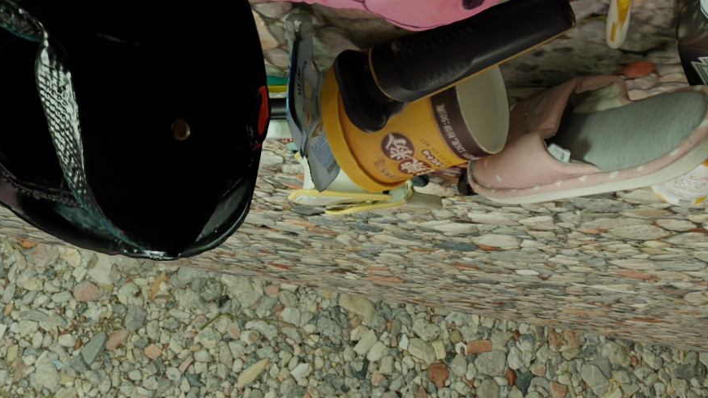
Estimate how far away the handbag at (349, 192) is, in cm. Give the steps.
Edge pixels: (303, 172), (442, 207)
Real span across the view ≈ 15.9 cm
Apparent span = √((442 - 303)² + (207 - 172)²) = 143 px
Focal length ≈ 750 px
Distance from the camera = focal length × real span / apparent span = 750 × 15.9 / 143 = 83.4 cm
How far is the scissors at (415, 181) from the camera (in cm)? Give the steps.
Edge pixels: (286, 147), (428, 183)
Real span across the view ≈ 17.4 cm
Apparent span = √((428 - 286)² + (183 - 147)²) = 146 px
Distance from the camera = focal length × real span / apparent span = 750 × 17.4 / 146 = 89.4 cm
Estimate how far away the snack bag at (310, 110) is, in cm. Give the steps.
Edge pixels: (289, 13), (324, 191)
Real span across the view ≈ 15.3 cm
Apparent span = √((324 - 289)² + (191 - 13)²) = 181 px
Distance from the camera = focal length × real span / apparent span = 750 × 15.3 / 181 = 63.4 cm
